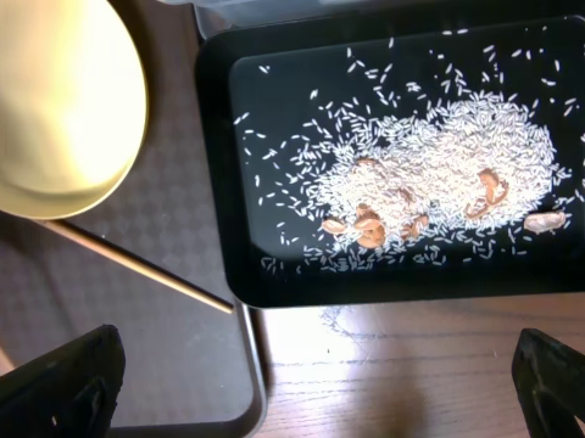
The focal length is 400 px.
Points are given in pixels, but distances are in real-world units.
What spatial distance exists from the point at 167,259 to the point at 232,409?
0.15 metres

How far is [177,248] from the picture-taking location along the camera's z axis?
12.81 inches

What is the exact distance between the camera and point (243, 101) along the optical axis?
0.29 meters

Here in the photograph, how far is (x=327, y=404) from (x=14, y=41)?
38.1 centimetres

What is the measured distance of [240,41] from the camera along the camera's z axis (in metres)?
0.26

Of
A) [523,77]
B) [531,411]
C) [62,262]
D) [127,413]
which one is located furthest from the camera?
[127,413]

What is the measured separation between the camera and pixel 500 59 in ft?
0.84

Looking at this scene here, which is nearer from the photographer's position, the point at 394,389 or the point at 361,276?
the point at 361,276

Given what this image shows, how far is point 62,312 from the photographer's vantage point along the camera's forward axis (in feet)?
1.17

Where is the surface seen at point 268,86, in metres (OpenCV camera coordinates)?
(-0.017, -0.096, 0.286)

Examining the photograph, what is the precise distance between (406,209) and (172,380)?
0.25 meters

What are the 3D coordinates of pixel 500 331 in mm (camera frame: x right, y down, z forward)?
(165, 90, 304)

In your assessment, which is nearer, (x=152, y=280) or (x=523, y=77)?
(x=523, y=77)

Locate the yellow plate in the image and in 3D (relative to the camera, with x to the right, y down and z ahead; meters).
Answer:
[32, 110], at (-0.202, -0.085, 0.315)

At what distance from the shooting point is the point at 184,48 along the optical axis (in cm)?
28.9

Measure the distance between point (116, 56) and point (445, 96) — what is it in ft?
0.78

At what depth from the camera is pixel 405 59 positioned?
0.27m

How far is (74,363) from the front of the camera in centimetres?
8.0
